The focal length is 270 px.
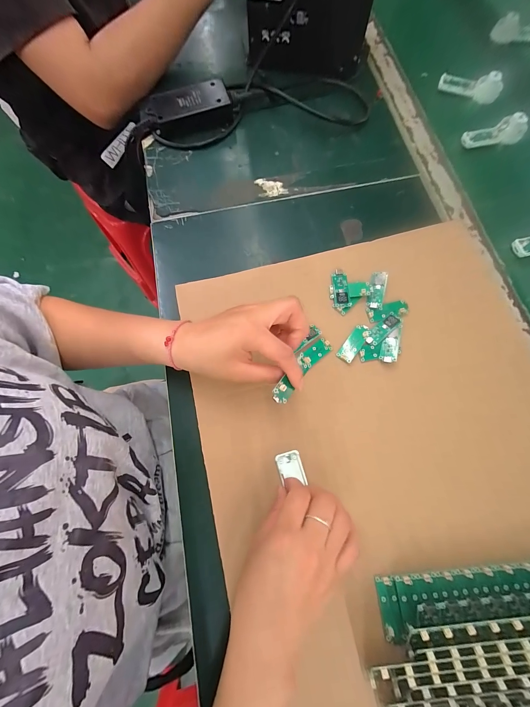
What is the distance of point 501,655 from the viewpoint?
21.1 centimetres

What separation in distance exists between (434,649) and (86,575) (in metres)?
0.268

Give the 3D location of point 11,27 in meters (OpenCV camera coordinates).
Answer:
(-0.317, -0.407, 0.339)

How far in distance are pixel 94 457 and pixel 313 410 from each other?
214mm

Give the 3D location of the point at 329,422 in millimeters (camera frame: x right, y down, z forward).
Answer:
(74, 79, 311)

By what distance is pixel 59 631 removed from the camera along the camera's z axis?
15.8 centimetres

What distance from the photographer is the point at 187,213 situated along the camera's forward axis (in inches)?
15.14

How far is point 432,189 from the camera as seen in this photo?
0.394 m

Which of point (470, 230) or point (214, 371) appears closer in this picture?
point (214, 371)

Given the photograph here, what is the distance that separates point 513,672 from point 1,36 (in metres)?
0.845

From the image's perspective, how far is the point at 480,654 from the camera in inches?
8.28

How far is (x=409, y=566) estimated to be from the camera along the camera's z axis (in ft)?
0.870

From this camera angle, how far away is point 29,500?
16.3 centimetres

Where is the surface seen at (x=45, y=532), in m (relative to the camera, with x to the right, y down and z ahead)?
(-0.134, 0.109, 0.166)

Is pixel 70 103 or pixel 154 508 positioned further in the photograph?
pixel 70 103

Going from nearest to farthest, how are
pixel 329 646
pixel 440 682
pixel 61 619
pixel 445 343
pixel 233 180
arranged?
pixel 61 619 < pixel 440 682 < pixel 329 646 < pixel 445 343 < pixel 233 180

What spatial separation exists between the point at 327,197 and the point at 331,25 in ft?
0.826

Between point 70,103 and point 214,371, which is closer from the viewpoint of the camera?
point 214,371

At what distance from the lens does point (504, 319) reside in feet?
1.105

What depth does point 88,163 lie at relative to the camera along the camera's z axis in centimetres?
59.7

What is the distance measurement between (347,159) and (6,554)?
0.542 metres

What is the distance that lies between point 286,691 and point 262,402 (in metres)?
0.216

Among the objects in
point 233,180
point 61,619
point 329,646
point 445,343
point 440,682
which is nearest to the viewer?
point 61,619
